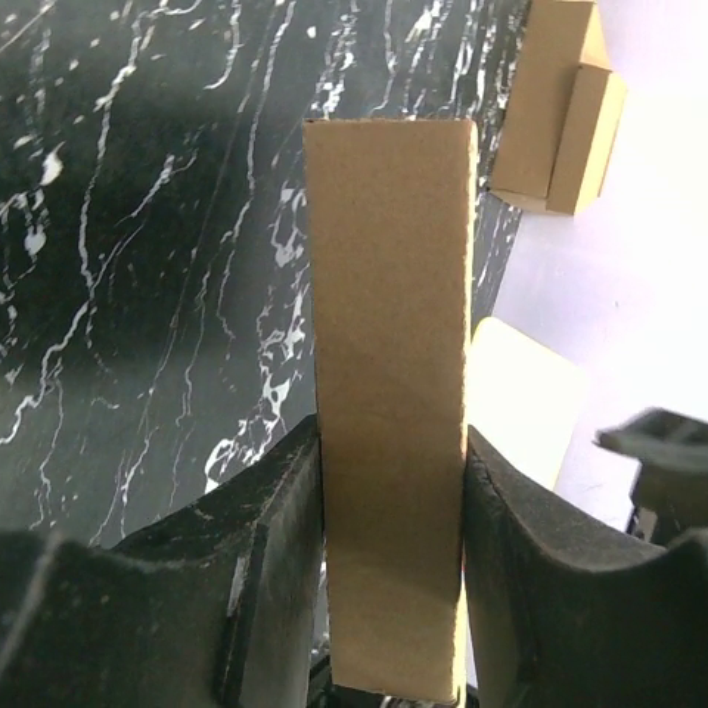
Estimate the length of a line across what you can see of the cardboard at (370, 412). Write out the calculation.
Real size ~ 3.0 cm
Edge pixels: (319, 412), (463, 412)
Size in pixels = 463 - 319 = 144 px
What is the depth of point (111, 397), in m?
0.217
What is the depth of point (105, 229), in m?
0.194
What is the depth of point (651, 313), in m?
0.783
